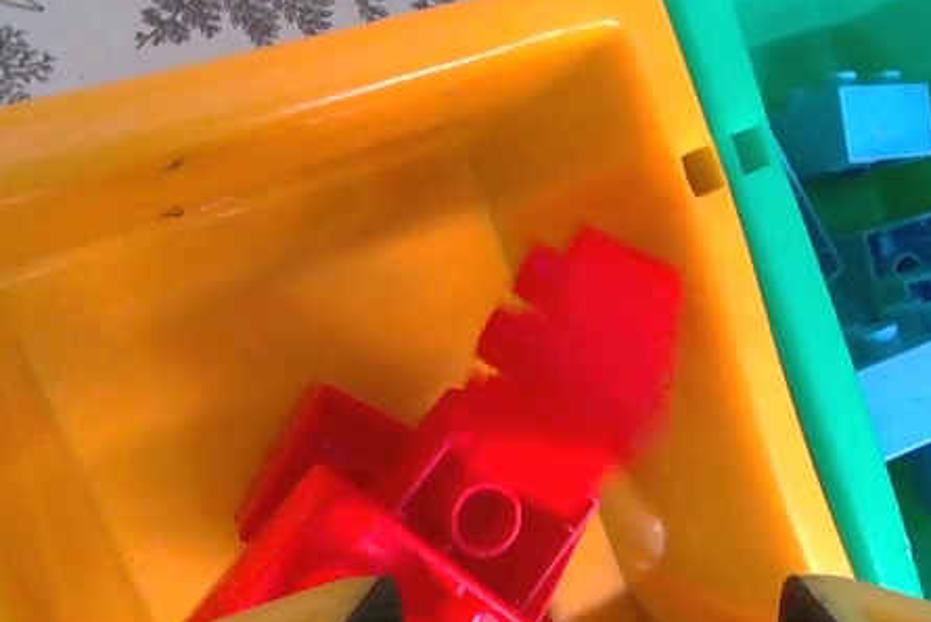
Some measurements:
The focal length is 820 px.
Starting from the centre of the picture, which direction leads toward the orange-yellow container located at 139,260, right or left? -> left
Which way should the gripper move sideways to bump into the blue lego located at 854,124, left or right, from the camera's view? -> right
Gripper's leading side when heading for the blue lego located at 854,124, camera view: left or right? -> right
